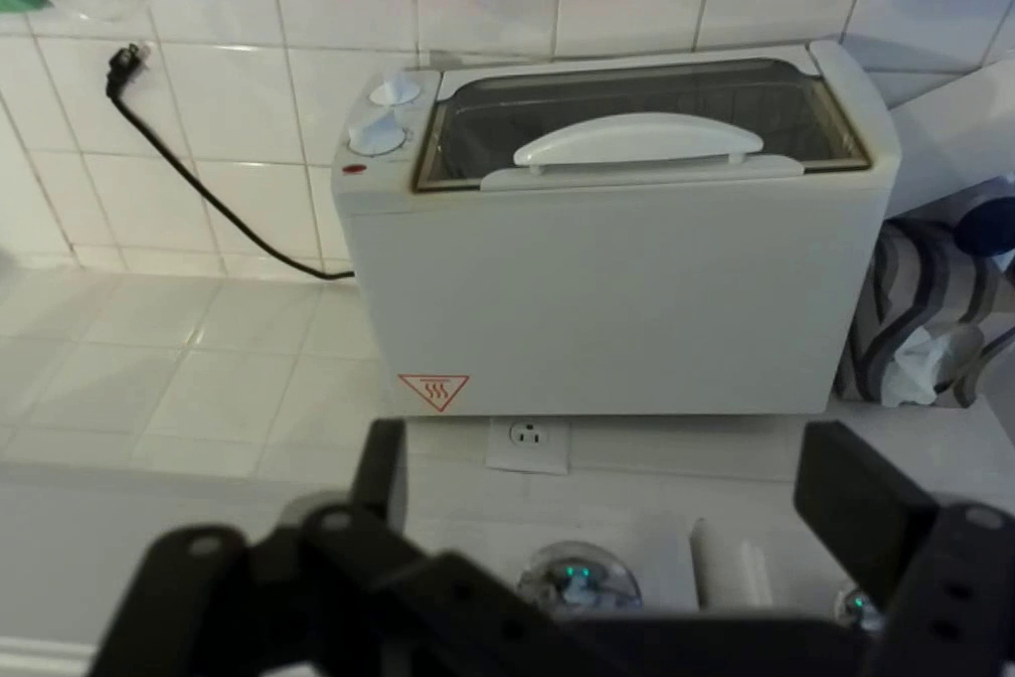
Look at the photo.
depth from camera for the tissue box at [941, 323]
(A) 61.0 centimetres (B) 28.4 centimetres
(A)
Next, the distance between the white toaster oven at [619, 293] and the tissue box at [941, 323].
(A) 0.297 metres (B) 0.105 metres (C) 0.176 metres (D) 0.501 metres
(A)
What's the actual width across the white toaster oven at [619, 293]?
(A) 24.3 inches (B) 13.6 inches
(B)
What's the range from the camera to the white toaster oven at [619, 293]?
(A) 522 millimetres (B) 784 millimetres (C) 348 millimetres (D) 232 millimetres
(A)
